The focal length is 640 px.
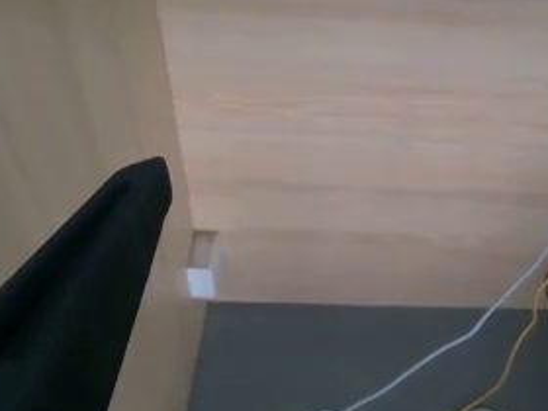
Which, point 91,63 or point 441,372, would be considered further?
point 441,372

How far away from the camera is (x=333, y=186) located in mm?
1030

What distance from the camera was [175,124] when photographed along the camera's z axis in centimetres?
95.2

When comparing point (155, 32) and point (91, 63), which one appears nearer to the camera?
point (91, 63)

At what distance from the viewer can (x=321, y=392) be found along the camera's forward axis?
114.4 centimetres

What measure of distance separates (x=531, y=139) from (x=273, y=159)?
1.254 ft

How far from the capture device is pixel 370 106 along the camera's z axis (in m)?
0.913

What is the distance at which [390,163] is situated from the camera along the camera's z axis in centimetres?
98.5

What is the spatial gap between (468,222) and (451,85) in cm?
28.1

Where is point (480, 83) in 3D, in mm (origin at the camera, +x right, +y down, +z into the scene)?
(282, -166, 868)

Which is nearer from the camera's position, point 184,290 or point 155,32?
point 155,32

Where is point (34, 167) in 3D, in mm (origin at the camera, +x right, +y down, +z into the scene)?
(-163, -26, 495)

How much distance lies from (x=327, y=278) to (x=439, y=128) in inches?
15.25

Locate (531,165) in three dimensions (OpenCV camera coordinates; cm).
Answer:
(39.3, -6.0, 96.4)

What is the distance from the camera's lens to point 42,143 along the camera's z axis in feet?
1.675

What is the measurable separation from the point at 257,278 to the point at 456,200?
1.279 feet

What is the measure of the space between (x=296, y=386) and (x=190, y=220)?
0.340 m

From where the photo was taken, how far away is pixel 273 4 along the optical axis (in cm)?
81.6

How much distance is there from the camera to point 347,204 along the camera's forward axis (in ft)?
3.457

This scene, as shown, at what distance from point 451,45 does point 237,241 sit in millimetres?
495

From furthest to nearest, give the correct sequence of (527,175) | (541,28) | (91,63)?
(527,175)
(541,28)
(91,63)

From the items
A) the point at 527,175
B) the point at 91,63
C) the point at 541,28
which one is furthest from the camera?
the point at 527,175

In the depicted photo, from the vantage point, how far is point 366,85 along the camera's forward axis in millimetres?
888
